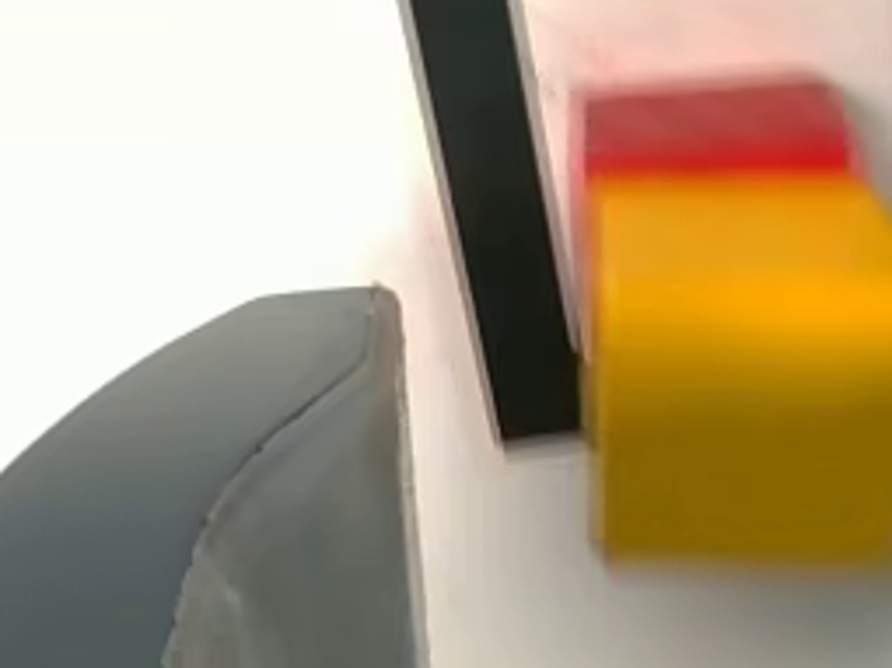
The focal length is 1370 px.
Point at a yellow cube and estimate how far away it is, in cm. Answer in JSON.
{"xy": [767, 361], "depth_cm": 16.4}
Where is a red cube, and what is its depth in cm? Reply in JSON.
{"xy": [715, 134], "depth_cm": 20.3}
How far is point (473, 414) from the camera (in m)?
0.262
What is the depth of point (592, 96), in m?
0.229
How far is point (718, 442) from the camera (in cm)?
17.0
